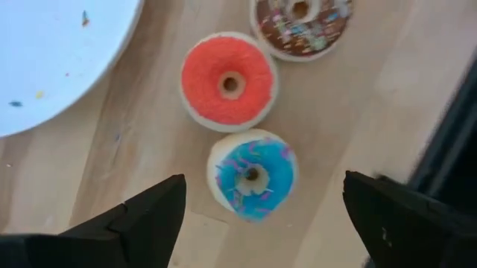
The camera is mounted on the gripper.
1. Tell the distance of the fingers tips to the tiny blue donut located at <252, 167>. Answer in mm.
16 millimeters
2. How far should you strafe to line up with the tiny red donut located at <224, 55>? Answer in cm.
left by 1.7 centimeters
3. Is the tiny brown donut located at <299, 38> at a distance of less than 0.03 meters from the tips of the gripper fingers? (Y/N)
N
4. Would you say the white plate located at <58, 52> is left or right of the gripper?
left
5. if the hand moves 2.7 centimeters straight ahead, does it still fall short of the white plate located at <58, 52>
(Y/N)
Y
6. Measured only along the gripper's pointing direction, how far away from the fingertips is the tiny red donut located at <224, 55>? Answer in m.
0.020 meters
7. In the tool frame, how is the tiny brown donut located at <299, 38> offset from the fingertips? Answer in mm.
right by 18 millimeters, then up by 60 millimeters, then forward by 27 millimeters
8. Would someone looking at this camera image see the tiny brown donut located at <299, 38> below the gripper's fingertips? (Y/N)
N
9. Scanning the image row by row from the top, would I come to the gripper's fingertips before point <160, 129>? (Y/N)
N
